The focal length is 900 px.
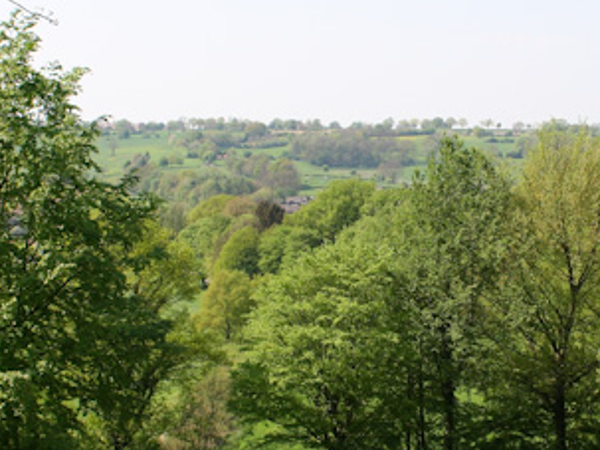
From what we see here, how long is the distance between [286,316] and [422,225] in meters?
6.63

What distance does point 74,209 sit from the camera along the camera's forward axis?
2394 cm

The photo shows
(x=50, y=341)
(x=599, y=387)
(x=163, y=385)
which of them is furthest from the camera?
(x=163, y=385)

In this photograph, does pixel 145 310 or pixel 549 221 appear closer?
pixel 145 310

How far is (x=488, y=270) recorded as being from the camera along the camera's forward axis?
3527cm

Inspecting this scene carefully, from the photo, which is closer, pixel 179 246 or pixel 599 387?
pixel 599 387

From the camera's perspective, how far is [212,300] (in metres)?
76.1

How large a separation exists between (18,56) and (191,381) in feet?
54.0

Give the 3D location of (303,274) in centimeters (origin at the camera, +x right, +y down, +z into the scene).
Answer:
(23, 201, 3725)

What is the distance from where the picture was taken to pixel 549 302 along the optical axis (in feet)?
114

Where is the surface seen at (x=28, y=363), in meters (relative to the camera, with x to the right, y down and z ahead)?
(-6.40, 3.30, 22.66)

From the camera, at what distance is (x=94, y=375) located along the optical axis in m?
24.7

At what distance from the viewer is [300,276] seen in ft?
122

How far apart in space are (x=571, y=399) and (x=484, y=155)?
10414 mm

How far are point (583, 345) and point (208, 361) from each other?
15.7 metres

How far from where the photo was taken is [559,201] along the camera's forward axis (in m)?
34.2

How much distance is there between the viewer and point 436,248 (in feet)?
116

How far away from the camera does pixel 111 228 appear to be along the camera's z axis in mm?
24648

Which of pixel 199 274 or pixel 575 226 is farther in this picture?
pixel 199 274

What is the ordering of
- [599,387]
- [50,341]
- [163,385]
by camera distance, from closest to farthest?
[50,341] → [599,387] → [163,385]

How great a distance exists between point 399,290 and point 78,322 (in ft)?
52.3

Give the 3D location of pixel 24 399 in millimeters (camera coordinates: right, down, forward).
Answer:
(-6238, 3985, 21793)

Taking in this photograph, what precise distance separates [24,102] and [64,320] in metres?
5.85
